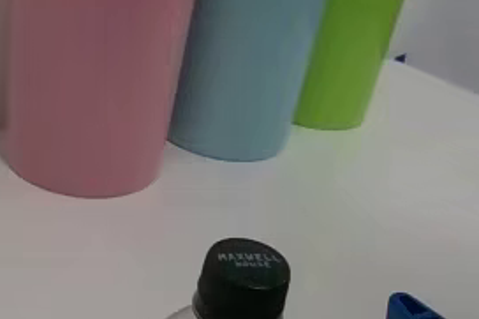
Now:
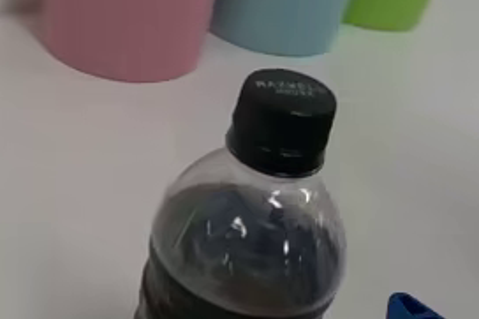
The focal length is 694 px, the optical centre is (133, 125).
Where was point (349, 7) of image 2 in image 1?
[298, 110]
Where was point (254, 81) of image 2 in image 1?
[216, 253]
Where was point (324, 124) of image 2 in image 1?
[281, 291]
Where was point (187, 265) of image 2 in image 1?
out of view
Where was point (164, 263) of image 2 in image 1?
out of view
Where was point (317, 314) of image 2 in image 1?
out of view
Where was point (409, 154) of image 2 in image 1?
[362, 258]
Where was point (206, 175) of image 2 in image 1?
out of view
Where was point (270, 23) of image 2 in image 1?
[224, 132]
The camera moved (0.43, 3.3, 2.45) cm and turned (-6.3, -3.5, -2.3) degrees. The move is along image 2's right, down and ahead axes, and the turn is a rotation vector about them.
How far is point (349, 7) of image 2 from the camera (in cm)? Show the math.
Match in image 1: (298, 110)
Lens distortion: small
Corrected for the turn = (298, 110) rotated by (6.3, 3.5, 2.3) degrees = (347, 40)
Parallax in y = 40 − 7 = 33 px
Pixels from centre = 40 − 125 = -85 px
Depth = (focal length × move down − pixels from centre × move ahead) ÷ parallax = (694 × 3.3 − (-85) × 2.45) ÷ 33 = (2290.2 − (-208.25)) ÷ 33 = 2498.45 ÷ 33 = 75.7 cm
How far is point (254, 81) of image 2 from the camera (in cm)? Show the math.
Match in image 1: (216, 253)
Lens distortion: small
Corrected for the turn = (216, 253) rotated by (6.3, 3.5, 2.3) degrees = (254, 180)
Parallax in y = 180 − 81 = 99 px
Pixels from centre = 180 − 125 = 55 px
Depth = (focal length × move down − pixels from centre × move ahead) ÷ parallax = (694 × 3.3 − 55 × 2.45) ÷ 99 = (2290.2 − 134.75) ÷ 99 = 2155.45 ÷ 99 = 21.8 cm
